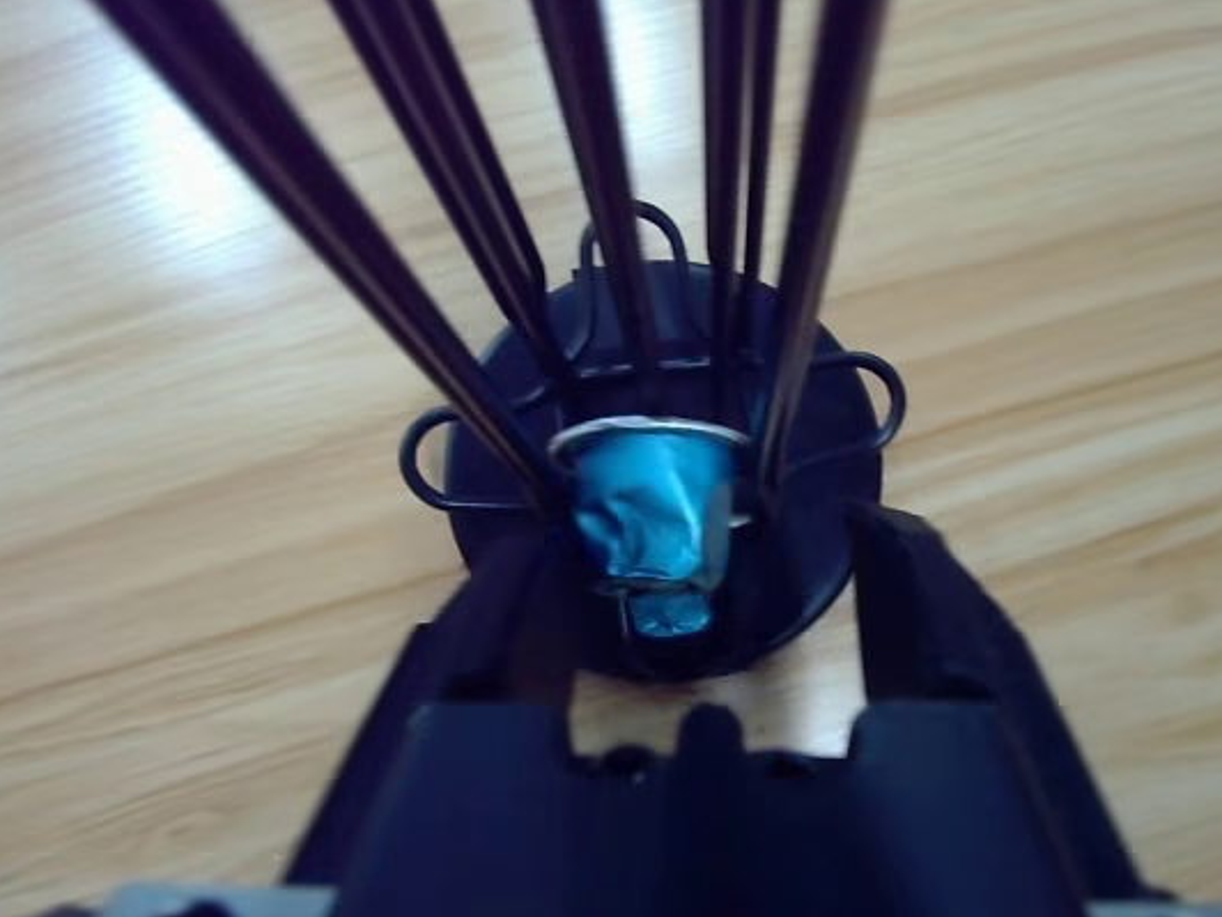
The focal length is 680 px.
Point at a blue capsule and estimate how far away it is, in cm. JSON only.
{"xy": [646, 518], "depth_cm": 11.9}
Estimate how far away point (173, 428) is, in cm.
18.2
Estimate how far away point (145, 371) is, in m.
0.18
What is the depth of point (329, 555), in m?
0.17
